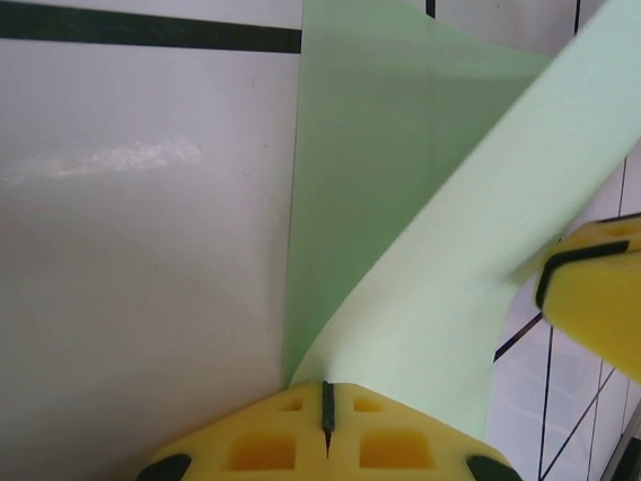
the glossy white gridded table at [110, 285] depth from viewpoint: 0.061 m
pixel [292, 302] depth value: 0.085 m
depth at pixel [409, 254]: 0.101 m
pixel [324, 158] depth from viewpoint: 0.086 m
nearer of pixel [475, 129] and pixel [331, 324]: Pixel [331, 324]
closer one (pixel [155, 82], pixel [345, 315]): Pixel [155, 82]
